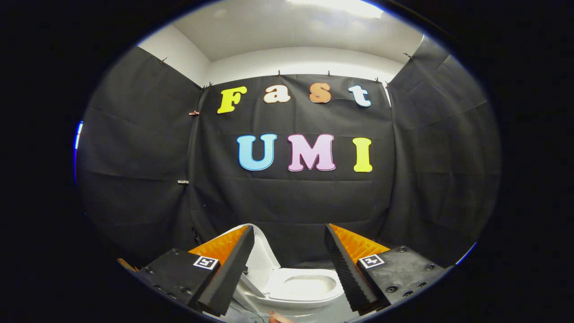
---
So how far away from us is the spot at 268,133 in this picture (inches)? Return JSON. {"result_in": 44.9}
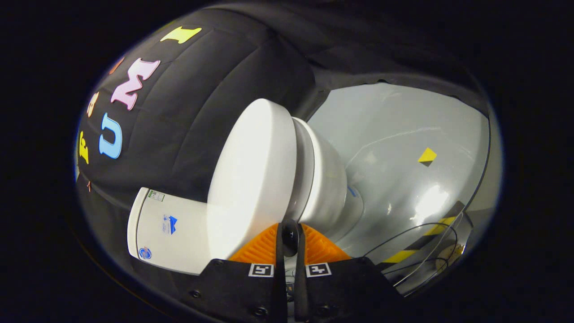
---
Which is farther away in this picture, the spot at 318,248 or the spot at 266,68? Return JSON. {"result": "spot at 266,68"}
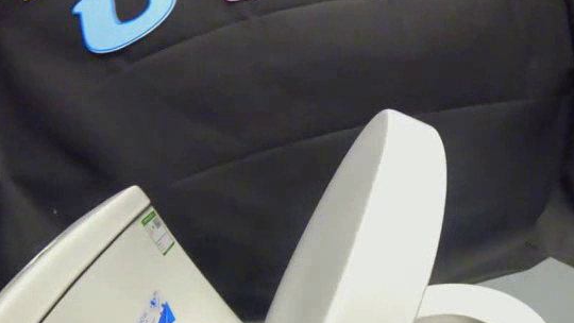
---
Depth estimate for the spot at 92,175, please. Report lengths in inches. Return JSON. {"result_in": 33.0}
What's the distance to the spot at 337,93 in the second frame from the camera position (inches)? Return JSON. {"result_in": 25.9}
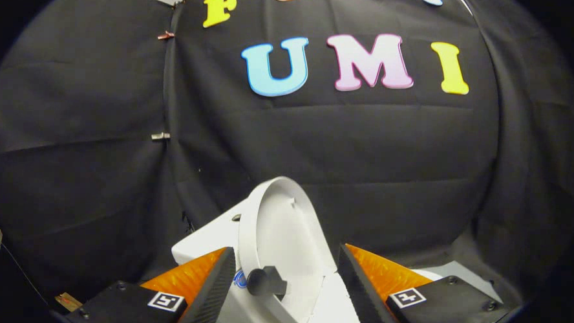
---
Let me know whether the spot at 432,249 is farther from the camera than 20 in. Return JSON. {"result": true}
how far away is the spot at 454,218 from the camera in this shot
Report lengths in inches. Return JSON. {"result_in": 30.6}
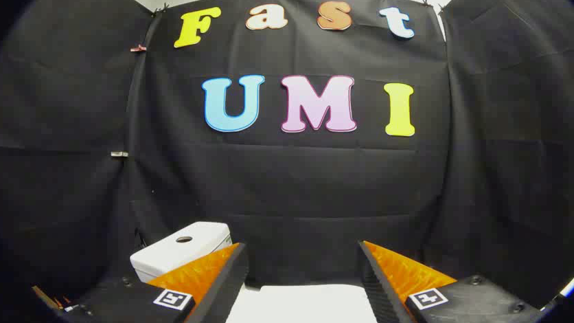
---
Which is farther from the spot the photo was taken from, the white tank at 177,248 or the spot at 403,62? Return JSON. {"result": "spot at 403,62"}
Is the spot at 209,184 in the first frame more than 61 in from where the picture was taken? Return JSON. {"result": false}
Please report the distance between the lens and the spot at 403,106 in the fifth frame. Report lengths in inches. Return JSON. {"result_in": 39.3}
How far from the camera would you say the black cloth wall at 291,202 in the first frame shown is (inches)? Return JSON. {"result_in": 39.4}
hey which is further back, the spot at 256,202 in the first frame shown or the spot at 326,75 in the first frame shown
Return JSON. {"result": "spot at 326,75 in the first frame shown"}
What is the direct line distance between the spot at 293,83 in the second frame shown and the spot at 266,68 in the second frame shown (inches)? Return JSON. {"result_in": 7.4}
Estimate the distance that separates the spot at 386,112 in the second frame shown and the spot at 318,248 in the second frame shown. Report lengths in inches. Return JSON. {"result_in": 21.0}
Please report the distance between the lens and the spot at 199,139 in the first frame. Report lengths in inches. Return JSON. {"result_in": 45.4}
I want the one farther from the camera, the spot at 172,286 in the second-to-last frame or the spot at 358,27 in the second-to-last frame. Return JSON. {"result": "spot at 358,27 in the second-to-last frame"}
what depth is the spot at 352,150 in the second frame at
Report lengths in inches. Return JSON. {"result_in": 18.9}
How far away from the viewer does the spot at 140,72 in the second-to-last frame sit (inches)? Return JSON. {"result_in": 33.6}
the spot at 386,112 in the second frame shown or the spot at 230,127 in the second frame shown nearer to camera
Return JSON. {"result": "spot at 386,112 in the second frame shown"}
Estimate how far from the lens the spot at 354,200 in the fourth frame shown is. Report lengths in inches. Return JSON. {"result_in": 33.7}
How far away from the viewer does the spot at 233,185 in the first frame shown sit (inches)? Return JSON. {"result_in": 40.0}
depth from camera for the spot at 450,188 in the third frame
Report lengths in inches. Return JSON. {"result_in": 32.4}
